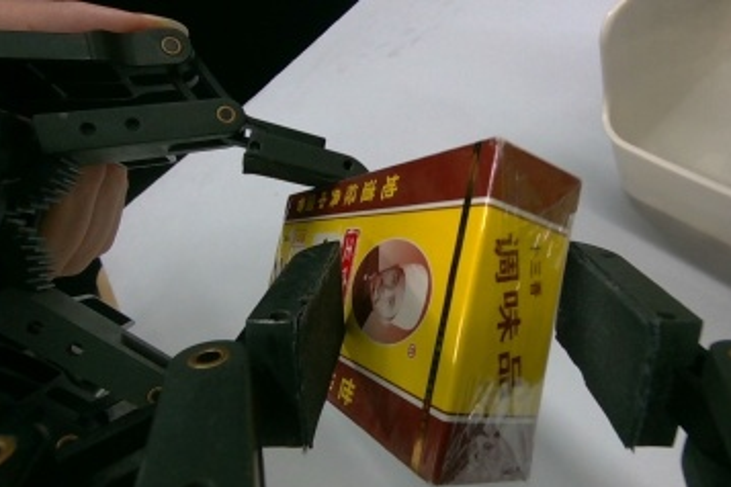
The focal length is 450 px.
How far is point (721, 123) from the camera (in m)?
0.23
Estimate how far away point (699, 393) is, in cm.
6.4
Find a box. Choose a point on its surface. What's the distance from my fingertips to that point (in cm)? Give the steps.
Where the fingertips would meet: at (450, 271), depth ≈ 11.2 cm
Box: at (449, 222), depth ≈ 8.2 cm
Forward = object depth − fingertip depth = 8.2 − 11.2 = -3.0 cm
Right of the fingertips ≈ -0.2 cm
Down from the fingertips ≈ -1.1 cm
Total distance = √(forward² + right² + down²) = √((-3.0)² + (-0.2)² + (-1.1)²) = 3.2 cm
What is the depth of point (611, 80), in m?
0.20
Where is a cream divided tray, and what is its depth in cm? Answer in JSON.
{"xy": [717, 142], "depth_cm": 22.7}
